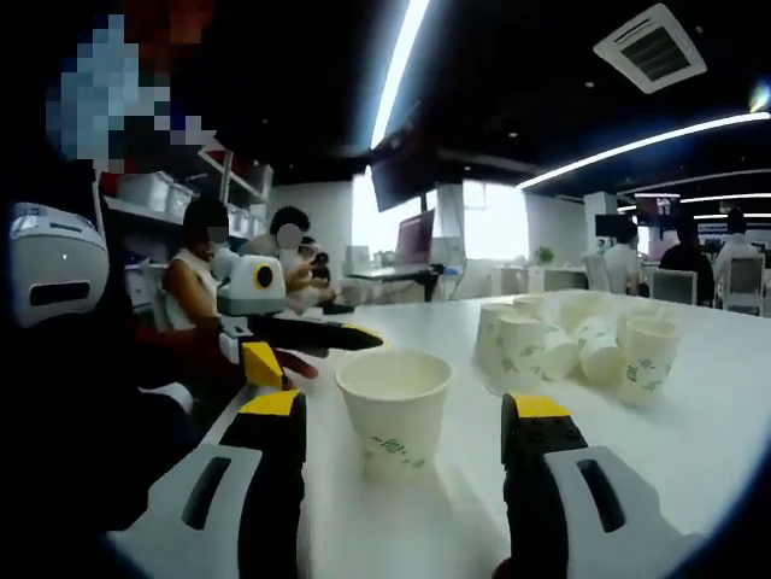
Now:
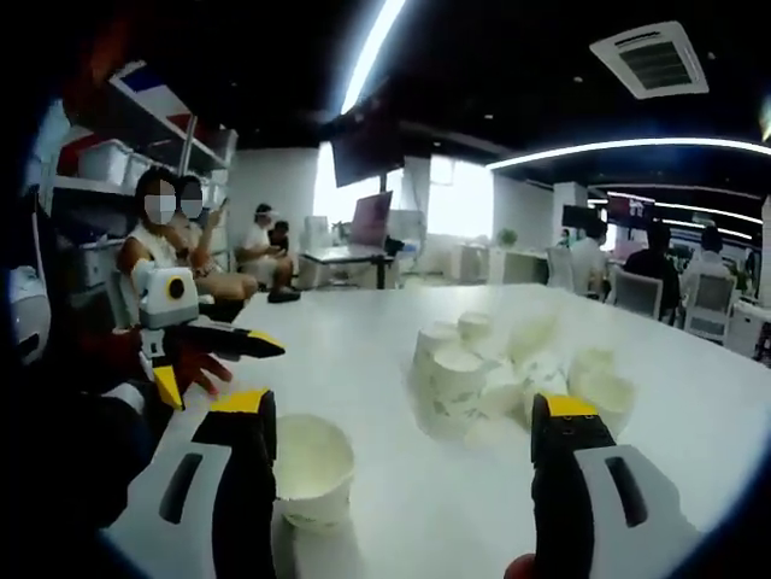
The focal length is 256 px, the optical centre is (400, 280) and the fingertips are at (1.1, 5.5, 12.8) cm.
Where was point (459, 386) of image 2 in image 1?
[524, 340]
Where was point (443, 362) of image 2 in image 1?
[508, 319]
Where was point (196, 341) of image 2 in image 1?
[280, 336]
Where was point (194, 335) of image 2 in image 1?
[278, 328]
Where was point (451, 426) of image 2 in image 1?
[520, 381]
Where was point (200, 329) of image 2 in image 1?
[287, 322]
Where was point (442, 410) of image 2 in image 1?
[511, 367]
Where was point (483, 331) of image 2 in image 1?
[536, 307]
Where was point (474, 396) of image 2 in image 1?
[538, 351]
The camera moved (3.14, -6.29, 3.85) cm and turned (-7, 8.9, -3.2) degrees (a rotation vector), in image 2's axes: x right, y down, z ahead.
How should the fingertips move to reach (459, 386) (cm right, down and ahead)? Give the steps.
In image 1: (524, 340)
Lens distortion: small
Corrected for the turn = (524, 340) rotated by (7, -8.9, 3.2) degrees = (474, 310)
Disparity in y = 310 - 386 = -76 px
Pixels from centre = 310 - 280 = 30 px
Depth = (focal length * move down - pixels from centre * move ahead) / disparity = (256 * (-6.29) - 30 * 3.85) / (-76) = (-1610.24 - 115.5) / (-76) = -1725.74 / (-76) = 22.7 cm
Right of the camera: about 5.7 cm
Down from the camera: about 10.3 cm
Offset = (right, down, depth) - fingertips = (5.7, 10.3, 22.7) - (1.1, 5.5, 12.8) = (4.6, 4.8, 9.9) cm
Would the fingertips close on that exact spot? no
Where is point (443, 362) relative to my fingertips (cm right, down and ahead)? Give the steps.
In image 1: (508, 319)
Lens distortion: small
Corrected for the turn = (508, 319) rotated by (7, -8.9, 3.2) degrees = (461, 291)
Disparity in y = 291 - 362 = -71 px
Pixels from centre = 291 - 280 = 11 px
Depth = (focal length * move down - pixels from centre * move ahead) / disparity = (256 * (-6.29) - 11 * 3.85) / (-71) = (-1610.24 - 42.35) / (-71) = -1652.59 / (-71) = 23.3 cm
Right of the camera: about 4.1 cm
Down from the camera: about 7.8 cm
Offset = (right, down, depth) - fingertips = (4.1, 7.8, 23.3) - (1.1, 5.5, 12.8) = (3.0, 2.3, 10.5) cm
Would the fingertips close on that exact spot? no
